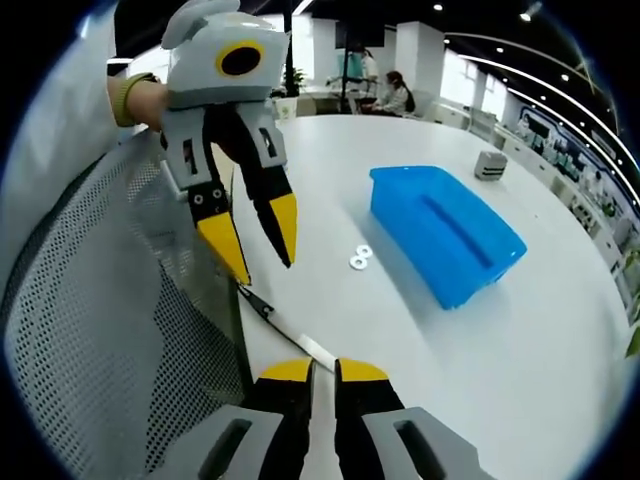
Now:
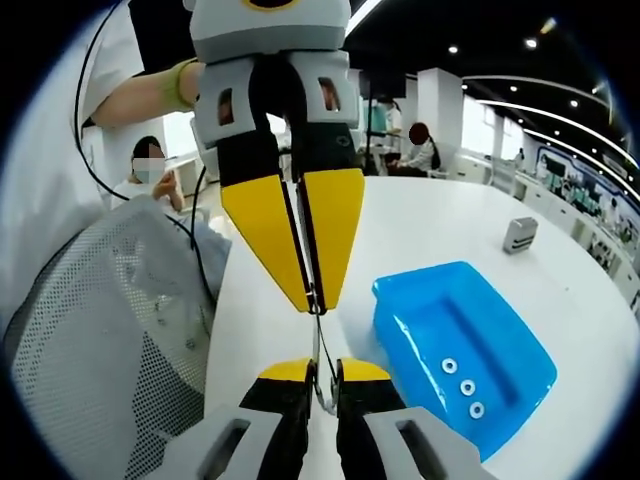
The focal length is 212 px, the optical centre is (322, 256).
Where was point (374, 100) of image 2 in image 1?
[350, 50]
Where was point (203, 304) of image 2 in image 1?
hidden
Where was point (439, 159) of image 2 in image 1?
[414, 104]
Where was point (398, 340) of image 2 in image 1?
[396, 208]
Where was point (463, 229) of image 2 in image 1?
[438, 157]
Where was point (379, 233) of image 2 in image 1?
[364, 154]
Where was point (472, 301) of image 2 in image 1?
[448, 197]
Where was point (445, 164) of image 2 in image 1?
[421, 110]
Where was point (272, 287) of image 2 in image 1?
hidden
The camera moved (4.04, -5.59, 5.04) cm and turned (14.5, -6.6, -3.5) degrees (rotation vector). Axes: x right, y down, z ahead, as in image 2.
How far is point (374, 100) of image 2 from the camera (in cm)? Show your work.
Match in image 1: (350, 50)
Lens distortion: too large to triangulate
Depth by eye ≈ 147.2 cm
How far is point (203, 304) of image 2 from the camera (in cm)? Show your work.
Match in image 1: hidden, so can't triangulate
Depth by eye ≈ 21.4 cm
